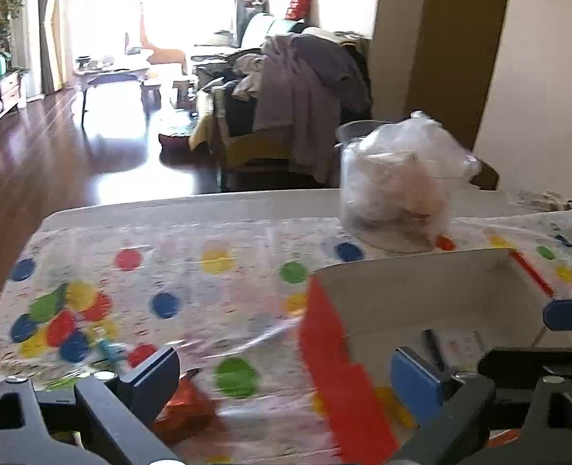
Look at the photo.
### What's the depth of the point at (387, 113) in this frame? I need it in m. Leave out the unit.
2.286

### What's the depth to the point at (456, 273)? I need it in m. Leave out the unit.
0.449

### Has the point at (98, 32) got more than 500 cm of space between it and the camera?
no

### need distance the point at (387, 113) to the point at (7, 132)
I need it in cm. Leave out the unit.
333.1

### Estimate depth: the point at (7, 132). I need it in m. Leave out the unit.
3.054

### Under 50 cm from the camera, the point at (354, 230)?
no

